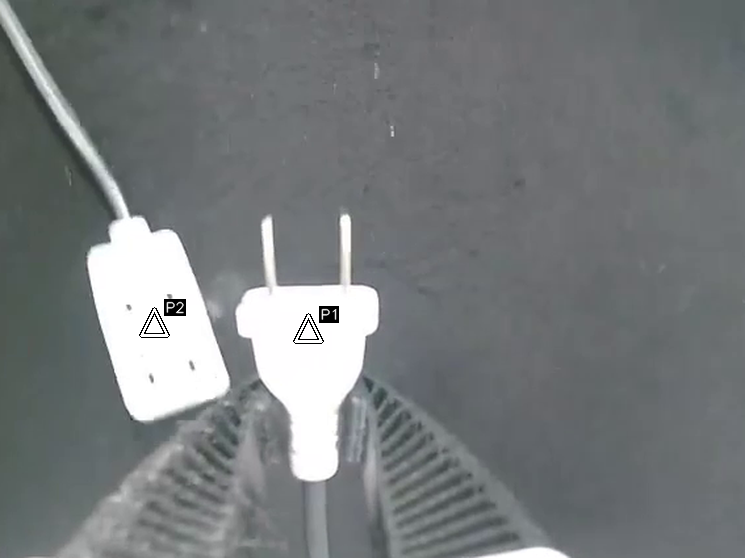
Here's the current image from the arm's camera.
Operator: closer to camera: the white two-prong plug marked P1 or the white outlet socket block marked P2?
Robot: the white two-prong plug
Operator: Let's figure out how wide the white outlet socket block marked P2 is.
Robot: 30 mm
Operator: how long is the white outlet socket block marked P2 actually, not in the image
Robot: 61 mm
